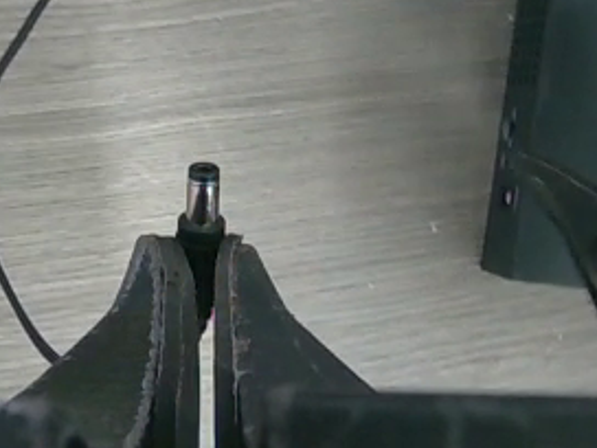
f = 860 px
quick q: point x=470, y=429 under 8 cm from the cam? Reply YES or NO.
YES
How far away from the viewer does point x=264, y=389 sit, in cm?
It's about 8.4 cm away.
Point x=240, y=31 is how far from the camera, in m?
Around 0.306 m.
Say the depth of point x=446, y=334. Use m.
Its depth is about 0.339 m.
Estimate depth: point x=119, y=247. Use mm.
It's roughly 303 mm from the lens.
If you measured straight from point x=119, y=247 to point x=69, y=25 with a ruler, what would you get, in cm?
It comes to 8.0 cm.
